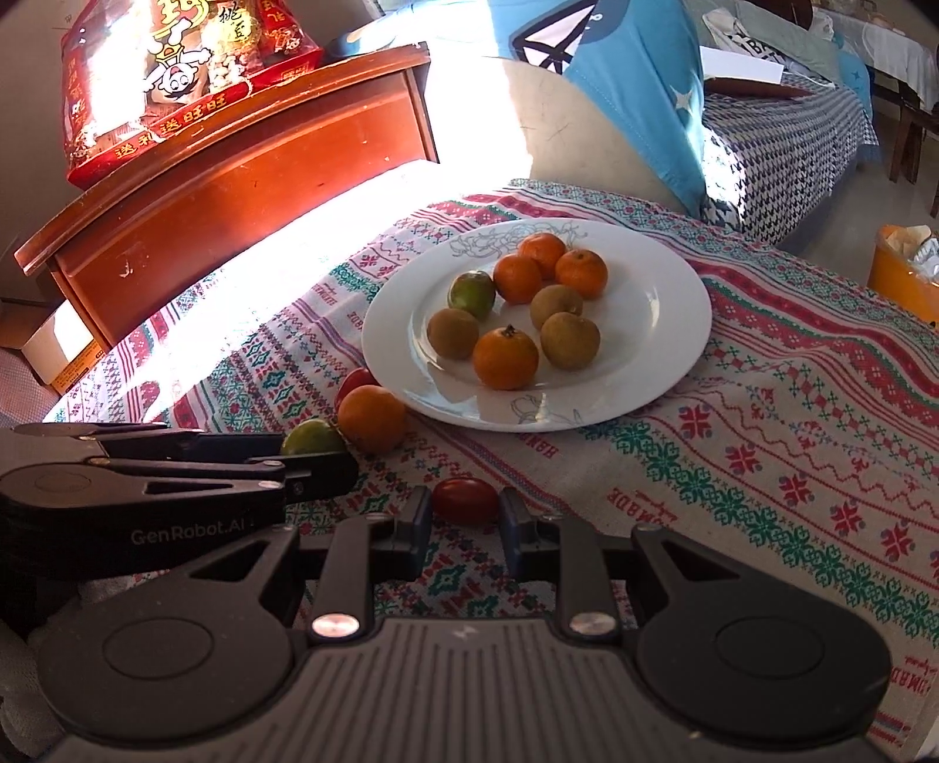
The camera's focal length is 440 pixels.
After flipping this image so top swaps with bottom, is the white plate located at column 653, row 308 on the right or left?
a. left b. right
b

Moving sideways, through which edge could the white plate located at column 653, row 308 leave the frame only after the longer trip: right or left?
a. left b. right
a

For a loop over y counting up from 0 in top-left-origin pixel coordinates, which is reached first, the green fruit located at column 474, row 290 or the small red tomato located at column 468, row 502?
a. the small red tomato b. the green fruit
b

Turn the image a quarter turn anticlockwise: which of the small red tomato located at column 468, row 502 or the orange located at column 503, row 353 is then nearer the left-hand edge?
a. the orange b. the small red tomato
a

